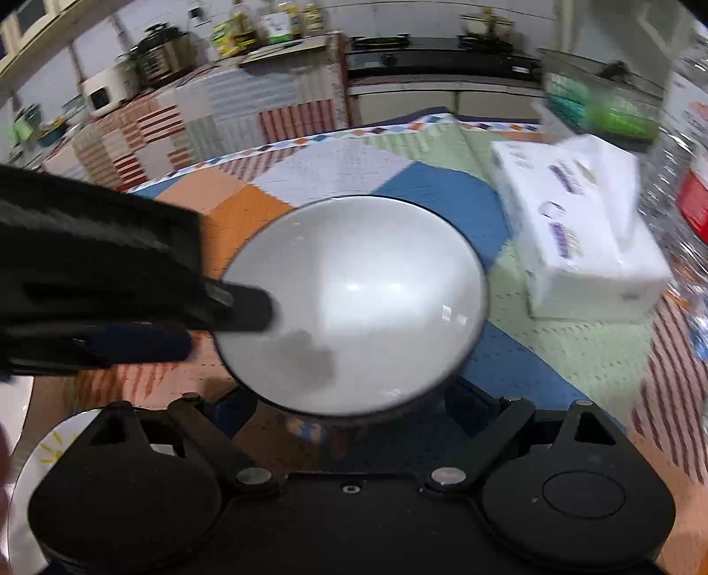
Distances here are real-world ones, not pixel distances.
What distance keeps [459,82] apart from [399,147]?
82.3cm

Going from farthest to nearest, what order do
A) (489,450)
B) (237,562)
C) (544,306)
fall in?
(544,306) > (489,450) > (237,562)

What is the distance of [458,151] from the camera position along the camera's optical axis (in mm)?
294

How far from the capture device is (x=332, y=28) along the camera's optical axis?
976 mm

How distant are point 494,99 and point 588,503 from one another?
119.4 centimetres

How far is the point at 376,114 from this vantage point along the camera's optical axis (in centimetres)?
94.1

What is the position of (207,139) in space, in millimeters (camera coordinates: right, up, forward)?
(-491, 583, 959)

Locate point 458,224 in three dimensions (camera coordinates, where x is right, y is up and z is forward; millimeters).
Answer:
(80, 63, 233)

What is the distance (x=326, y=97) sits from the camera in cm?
88.6

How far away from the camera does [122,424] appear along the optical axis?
70 millimetres

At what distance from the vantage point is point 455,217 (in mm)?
238

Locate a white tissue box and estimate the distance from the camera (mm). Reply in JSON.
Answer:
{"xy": [579, 220], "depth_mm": 154}

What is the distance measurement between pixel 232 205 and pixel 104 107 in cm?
128.5

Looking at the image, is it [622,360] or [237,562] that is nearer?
[237,562]

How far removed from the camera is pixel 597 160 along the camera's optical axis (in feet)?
0.508

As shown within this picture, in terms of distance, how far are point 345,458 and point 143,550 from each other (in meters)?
0.124

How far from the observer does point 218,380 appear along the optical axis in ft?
0.621

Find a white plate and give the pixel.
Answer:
(49, 455)

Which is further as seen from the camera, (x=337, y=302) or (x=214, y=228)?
(x=214, y=228)
